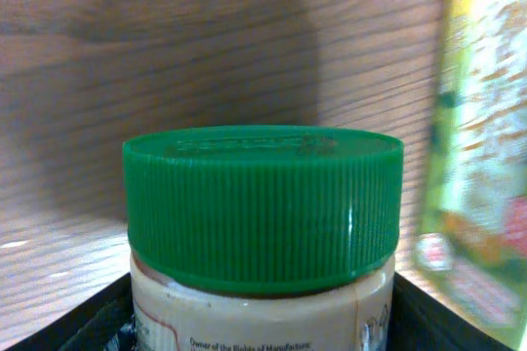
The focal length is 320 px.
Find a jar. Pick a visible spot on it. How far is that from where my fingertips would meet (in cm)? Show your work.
Where the fingertips would meet: pixel (254, 288), depth ≈ 9.5 cm
Jar: pixel (264, 201), depth ≈ 5.6 cm
Forward = object depth - fingertip depth = 5.6 - 9.5 = -3.9 cm
Right of the fingertips ≈ 0.2 cm
Down from the fingertips ≈ -2.9 cm
Straight-line distance = √(forward² + right² + down²) = √((-3.9)² + 0.2² + (-2.9)²) = 4.9 cm
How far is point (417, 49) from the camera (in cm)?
11.3
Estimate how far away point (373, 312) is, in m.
0.07
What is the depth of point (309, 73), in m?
0.11
